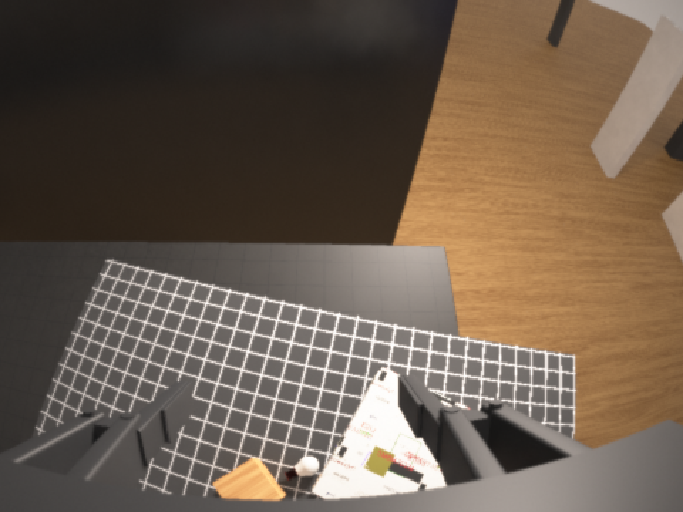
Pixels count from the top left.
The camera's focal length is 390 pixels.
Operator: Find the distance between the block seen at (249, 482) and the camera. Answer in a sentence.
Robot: The camera is separated from the block seen at (249, 482) by 0.305 m.
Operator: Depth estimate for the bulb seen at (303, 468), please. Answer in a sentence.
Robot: From the lens, the bulb seen at (303, 468) is about 0.341 m away.
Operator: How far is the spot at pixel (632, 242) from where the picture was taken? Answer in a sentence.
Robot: The distance between the camera and the spot at pixel (632, 242) comes out to 1.383 m.
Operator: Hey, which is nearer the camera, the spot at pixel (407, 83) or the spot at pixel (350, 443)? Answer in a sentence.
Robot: Comparing the spot at pixel (407, 83) with the spot at pixel (350, 443), the nearer to the camera is the spot at pixel (350, 443).
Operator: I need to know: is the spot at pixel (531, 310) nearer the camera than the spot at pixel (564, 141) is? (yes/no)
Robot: yes
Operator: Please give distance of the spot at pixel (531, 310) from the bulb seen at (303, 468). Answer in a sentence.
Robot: The spot at pixel (531, 310) and the bulb seen at (303, 468) sit about 1.082 m from each other.
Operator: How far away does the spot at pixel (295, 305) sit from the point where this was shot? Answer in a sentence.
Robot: In this image, the depth of the spot at pixel (295, 305) is roughly 0.455 m.
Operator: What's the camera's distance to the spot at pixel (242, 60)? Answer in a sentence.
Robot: As far as I can tell, the spot at pixel (242, 60) is 0.500 m from the camera.
